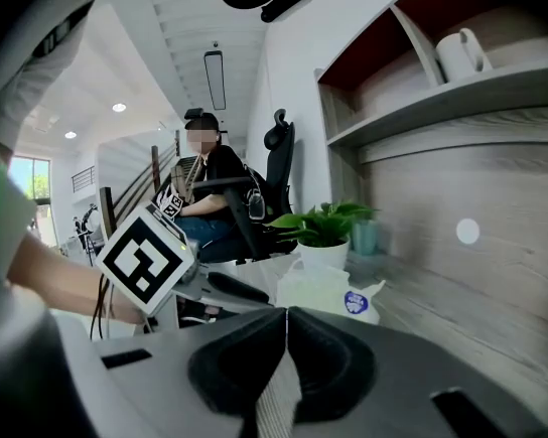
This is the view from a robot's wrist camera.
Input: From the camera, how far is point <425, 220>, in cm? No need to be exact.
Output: 26 cm, roughly.
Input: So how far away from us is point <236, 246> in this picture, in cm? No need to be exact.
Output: Approximately 70 cm.
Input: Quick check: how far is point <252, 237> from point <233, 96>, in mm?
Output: It comes to 2886 mm.
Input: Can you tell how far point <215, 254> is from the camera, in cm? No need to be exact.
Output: It's 66 cm away.
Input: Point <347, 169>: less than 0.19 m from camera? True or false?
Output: False
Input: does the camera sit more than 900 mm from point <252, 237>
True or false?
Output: False
